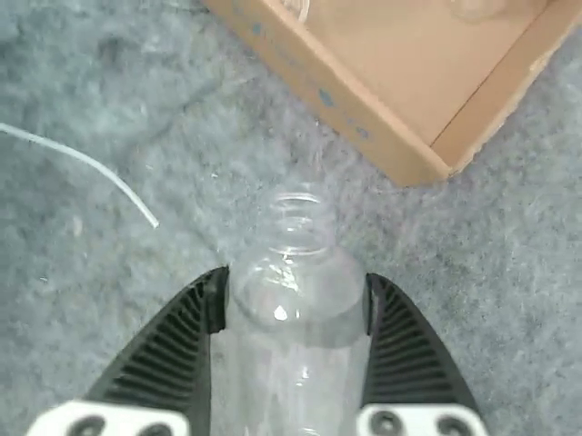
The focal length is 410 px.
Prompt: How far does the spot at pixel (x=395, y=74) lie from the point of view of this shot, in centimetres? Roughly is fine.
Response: 26 centimetres

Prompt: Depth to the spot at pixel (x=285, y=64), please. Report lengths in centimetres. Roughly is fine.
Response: 22 centimetres

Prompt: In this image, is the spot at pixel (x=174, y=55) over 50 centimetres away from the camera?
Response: No

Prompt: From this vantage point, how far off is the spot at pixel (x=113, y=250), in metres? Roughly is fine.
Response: 0.22 metres

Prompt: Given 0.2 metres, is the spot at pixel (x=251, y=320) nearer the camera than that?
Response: Yes

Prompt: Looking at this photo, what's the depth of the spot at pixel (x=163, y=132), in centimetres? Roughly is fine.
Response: 23 centimetres

